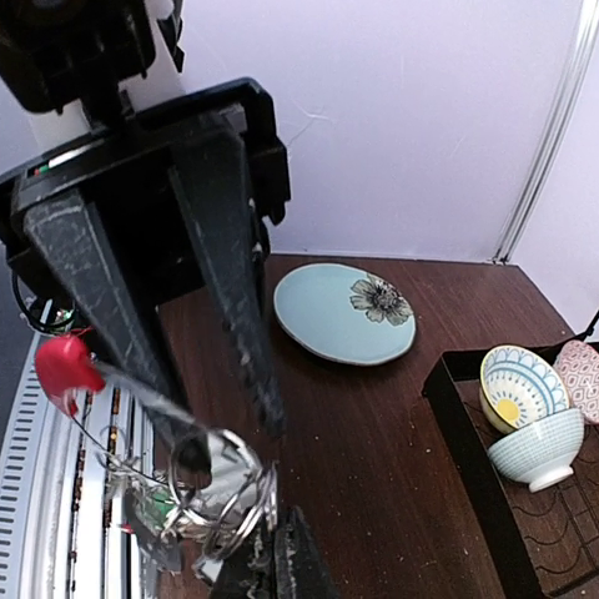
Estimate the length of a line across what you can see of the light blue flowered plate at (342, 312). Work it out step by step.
Real size ≈ 19.2 cm
Edges: (274, 298), (414, 330)
Size in the image = √((414 - 274)² + (330 - 298)²) = 144 px
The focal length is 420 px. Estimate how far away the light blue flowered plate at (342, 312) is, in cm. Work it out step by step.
Distance = focal length · real size / size in the image = 420 · 19.2 / 144 = 56.0 cm
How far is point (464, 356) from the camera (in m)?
0.439
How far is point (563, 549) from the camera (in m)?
0.302
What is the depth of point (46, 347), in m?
0.096
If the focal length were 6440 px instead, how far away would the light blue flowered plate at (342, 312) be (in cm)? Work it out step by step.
Distance = focal length · real size / size in the image = 6440 · 19.2 / 144 = 858.7 cm
